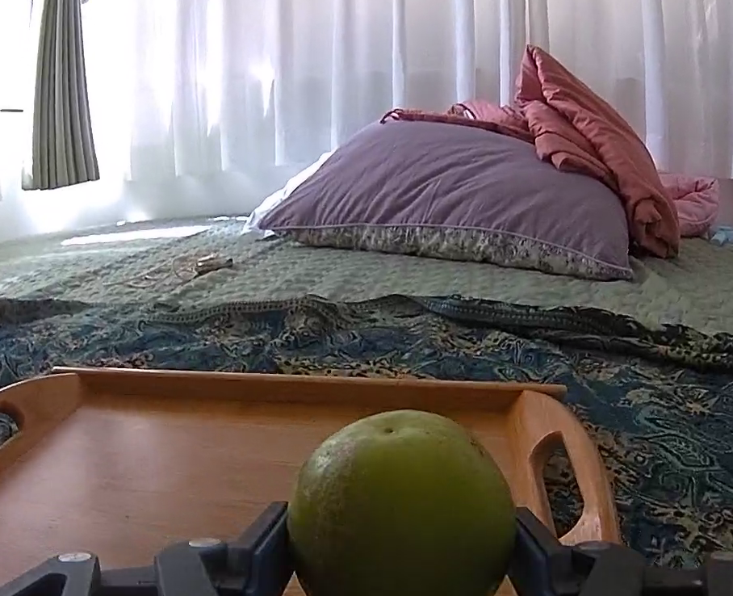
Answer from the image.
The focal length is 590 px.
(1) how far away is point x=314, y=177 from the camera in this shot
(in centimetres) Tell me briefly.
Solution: Estimated at 115.5 cm.
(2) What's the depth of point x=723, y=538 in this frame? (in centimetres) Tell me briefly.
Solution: Point x=723, y=538 sits about 23.5 cm away.
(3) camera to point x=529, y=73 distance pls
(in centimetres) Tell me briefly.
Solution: The depth is 119.9 cm.
